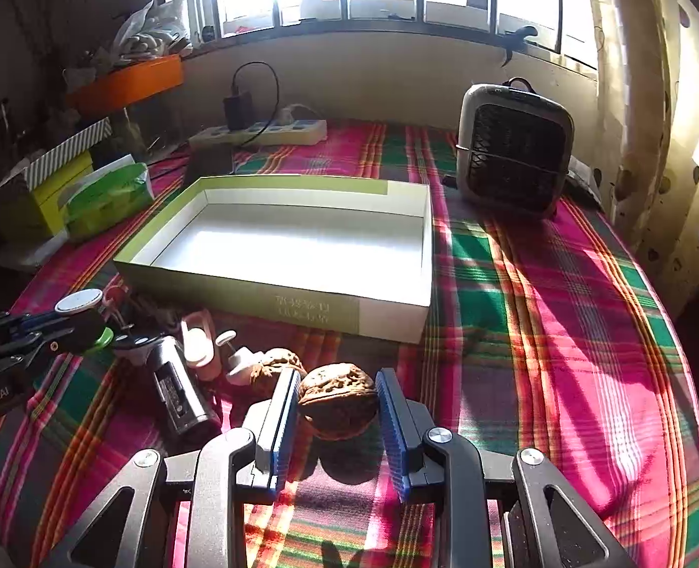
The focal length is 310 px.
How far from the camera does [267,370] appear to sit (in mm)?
141

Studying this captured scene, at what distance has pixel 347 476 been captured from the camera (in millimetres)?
130

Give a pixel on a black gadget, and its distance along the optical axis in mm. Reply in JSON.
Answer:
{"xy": [180, 397], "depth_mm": 138}

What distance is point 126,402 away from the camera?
0.15 meters

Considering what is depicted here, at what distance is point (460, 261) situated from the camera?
9.64 inches

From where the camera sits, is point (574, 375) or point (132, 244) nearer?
point (574, 375)

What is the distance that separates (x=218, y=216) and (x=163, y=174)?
235mm

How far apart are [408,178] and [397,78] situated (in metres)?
0.30

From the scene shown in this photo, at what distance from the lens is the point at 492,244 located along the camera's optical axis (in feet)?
0.86

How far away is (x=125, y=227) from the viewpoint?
0.31m

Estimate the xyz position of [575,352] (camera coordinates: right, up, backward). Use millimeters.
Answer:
(163, -46, -175)

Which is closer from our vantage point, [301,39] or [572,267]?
[572,267]

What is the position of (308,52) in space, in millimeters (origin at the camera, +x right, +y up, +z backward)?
(-72, 455, -478)

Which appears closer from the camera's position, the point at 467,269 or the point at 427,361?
the point at 427,361

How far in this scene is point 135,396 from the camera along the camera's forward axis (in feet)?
0.51

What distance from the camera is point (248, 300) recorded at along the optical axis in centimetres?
19.1

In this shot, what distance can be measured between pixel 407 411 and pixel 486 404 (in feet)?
0.31

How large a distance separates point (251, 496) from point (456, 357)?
148mm

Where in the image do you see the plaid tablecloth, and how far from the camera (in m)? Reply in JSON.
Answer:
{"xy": [563, 365], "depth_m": 0.169}
